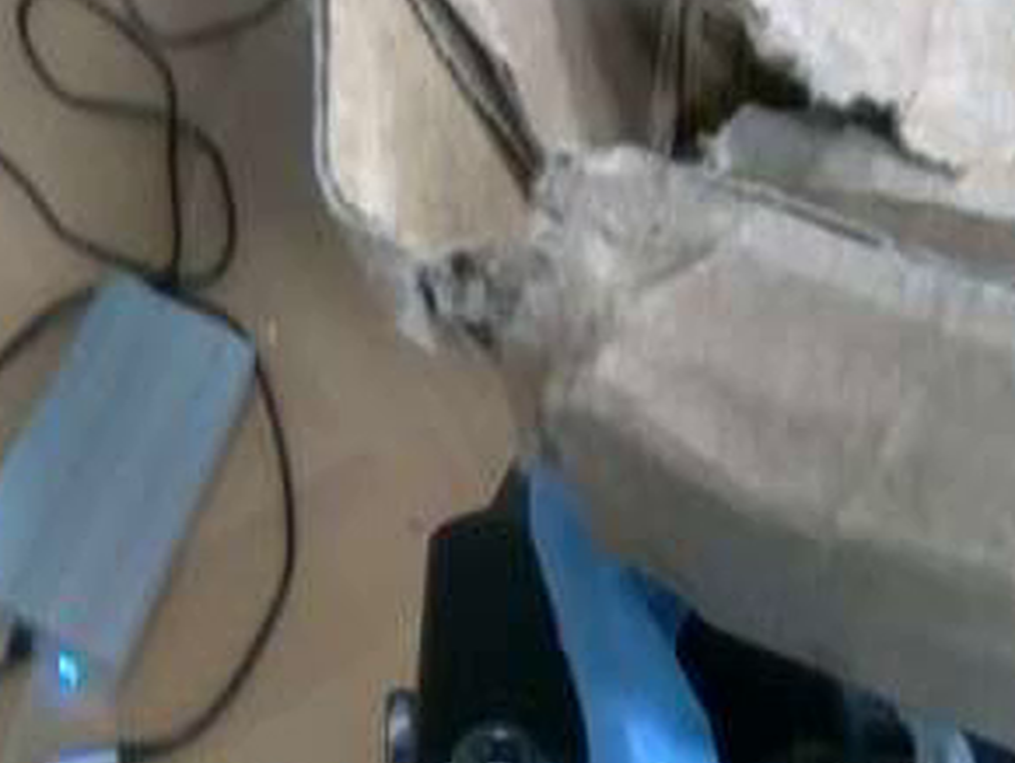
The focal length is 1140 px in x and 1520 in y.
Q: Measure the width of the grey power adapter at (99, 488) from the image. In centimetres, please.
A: 14.2
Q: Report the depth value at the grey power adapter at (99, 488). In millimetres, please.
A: 875
